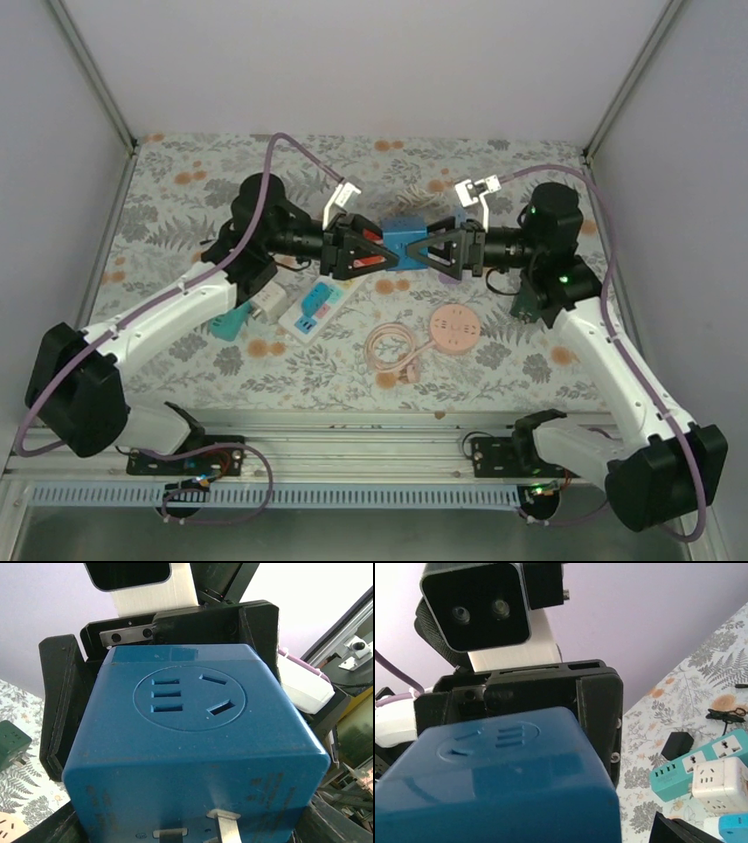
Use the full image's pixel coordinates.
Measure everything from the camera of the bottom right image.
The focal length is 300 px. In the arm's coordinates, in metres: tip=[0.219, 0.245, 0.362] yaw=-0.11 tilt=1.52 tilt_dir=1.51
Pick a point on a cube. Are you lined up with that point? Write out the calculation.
Cube: pixel (488, 805)
Where the gripper would land if lowered vertically: (532, 837)
Offset right in the picture ≈ 0.020 m (measured parallel to the ground, though from here the point appears left of the landing spot)
Offset up in the picture ≈ -0.024 m (measured parallel to the ground, though from here the point appears above the landing spot)
Picture right, in the arm's axes = (cos(yaw), sin(yaw)) = (cos(-0.11), sin(-0.11)) = (0.994, -0.110)
Picture up, in the arm's axes = (-sin(yaw), cos(yaw)) = (0.110, 0.994)
Move = offset right × picture right + offset up × picture up = 0.020 × (0.994, -0.110) + (-0.024) × (0.110, 0.994) = (0.017, -0.026) m
Goal = tip + move = (0.219, 0.245) + (0.017, -0.026) = (0.236, 0.219) m
Distance to move = √(0.017² + (-0.026)²) = 0.031 m
Lined up (within 0.02 m)? 0.031 ≥ 0.02, so no
